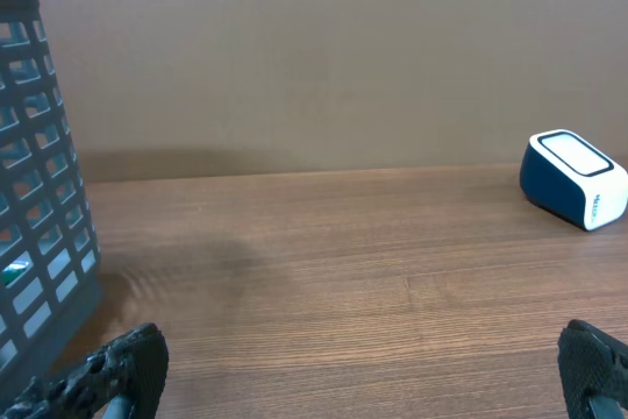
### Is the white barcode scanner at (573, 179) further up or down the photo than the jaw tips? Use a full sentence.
In the photo, the white barcode scanner at (573, 179) appears further up.

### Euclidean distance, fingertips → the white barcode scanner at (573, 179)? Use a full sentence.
The separation between the fingertips and the white barcode scanner at (573, 179) measures 0.441m.

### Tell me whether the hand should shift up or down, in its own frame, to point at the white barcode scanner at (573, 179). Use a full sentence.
For pointing at the white barcode scanner at (573, 179), the required vertical shift in the tool frame is down.

